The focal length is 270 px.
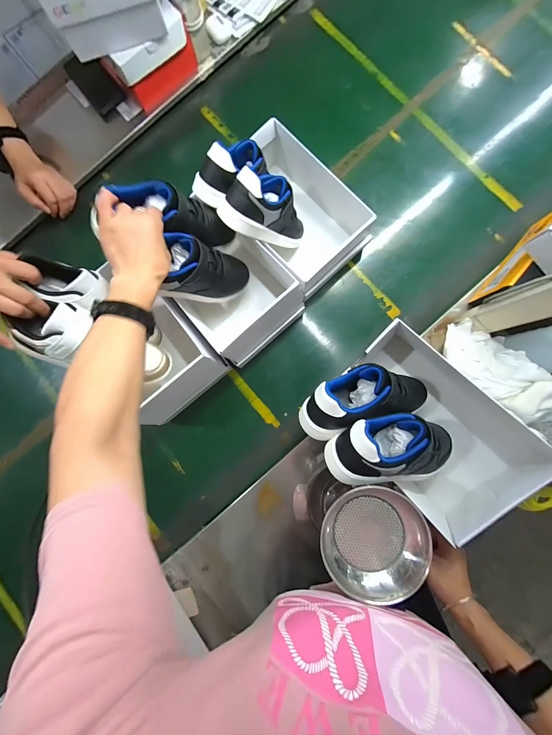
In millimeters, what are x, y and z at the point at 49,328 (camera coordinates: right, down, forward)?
(-303, -52, 365)

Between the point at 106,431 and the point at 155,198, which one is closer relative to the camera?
the point at 106,431

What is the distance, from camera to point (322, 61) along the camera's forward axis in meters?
0.67

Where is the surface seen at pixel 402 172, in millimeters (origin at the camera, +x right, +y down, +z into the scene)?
(293, -453, 633)

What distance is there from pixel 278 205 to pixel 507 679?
72.9 centimetres

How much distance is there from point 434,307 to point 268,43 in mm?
758

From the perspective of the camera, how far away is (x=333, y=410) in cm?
36.2

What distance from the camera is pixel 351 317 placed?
0.59 m

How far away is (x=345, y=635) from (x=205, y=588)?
404 mm

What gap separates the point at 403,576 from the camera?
33.4 centimetres

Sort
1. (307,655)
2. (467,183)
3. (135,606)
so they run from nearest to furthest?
(135,606) → (307,655) → (467,183)

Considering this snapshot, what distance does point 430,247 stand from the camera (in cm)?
62.6

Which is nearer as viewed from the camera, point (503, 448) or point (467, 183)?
point (503, 448)

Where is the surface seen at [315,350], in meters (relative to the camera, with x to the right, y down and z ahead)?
(0.086, -0.037, 0.590)

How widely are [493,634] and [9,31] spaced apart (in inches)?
71.90

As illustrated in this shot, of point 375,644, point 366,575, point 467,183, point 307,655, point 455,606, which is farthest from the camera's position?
point 467,183

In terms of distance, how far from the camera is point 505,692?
33.6 centimetres

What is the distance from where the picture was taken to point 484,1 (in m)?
0.66

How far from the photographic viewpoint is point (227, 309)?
0.58 metres

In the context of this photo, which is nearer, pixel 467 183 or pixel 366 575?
pixel 366 575

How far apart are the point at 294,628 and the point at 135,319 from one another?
340 mm

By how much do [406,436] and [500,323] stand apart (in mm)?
280

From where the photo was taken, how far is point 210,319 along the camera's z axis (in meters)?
0.58
